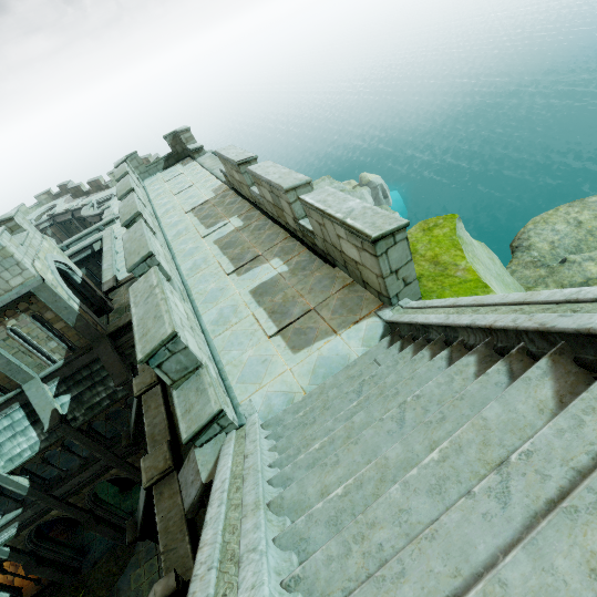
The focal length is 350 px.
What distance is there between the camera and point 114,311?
19.0m

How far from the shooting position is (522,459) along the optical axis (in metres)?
1.77

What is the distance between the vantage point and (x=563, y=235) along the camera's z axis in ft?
36.8

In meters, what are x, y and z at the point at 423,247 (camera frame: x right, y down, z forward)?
(2.51, -1.03, 7.02)

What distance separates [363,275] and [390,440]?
333 centimetres

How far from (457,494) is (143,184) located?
18441 mm

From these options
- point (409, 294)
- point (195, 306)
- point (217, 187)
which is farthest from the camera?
point (217, 187)

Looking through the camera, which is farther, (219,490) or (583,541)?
(219,490)

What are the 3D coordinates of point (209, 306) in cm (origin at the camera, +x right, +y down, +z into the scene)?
(-184, 15, 743)

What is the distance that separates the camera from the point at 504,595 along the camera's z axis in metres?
1.32

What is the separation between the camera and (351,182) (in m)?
51.3

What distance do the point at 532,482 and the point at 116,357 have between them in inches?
678

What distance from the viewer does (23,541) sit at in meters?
18.3

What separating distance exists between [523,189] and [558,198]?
4570mm

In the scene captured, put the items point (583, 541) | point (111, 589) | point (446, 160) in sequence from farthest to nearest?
point (446, 160)
point (111, 589)
point (583, 541)

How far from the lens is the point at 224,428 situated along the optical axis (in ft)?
15.9

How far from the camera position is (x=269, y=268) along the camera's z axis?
768cm

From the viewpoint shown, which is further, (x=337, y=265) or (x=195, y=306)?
(x=195, y=306)

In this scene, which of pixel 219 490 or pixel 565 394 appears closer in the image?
pixel 565 394

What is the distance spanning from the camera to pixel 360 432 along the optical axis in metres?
3.16

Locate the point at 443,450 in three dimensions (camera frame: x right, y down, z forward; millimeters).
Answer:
(867, 900, 2149)

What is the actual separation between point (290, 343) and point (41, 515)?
770 inches

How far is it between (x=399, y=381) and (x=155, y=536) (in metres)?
11.1
